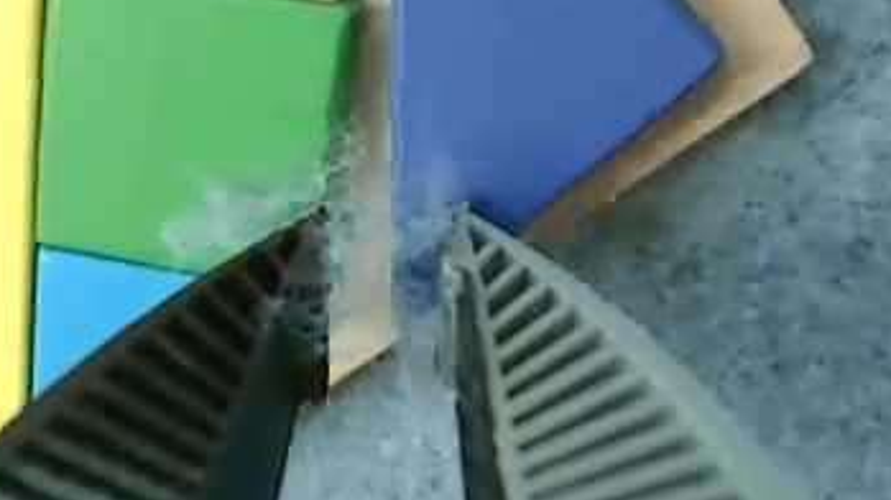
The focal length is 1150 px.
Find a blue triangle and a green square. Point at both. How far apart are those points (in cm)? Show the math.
Blue triangle: at (542, 42), depth ≈ 12.4 cm
Green square: at (192, 98), depth ≈ 13.0 cm
Gap across the image ≈ 3.9 cm
Depth gap = 13.0 - 12.4 = 0.6 cm
Straight-line distance = √(gap across the image² + depth gap²) = √(3.9² + 0.6²) = 3.9 cm
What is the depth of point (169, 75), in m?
0.13
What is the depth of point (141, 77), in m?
0.13
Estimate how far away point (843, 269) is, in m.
0.14
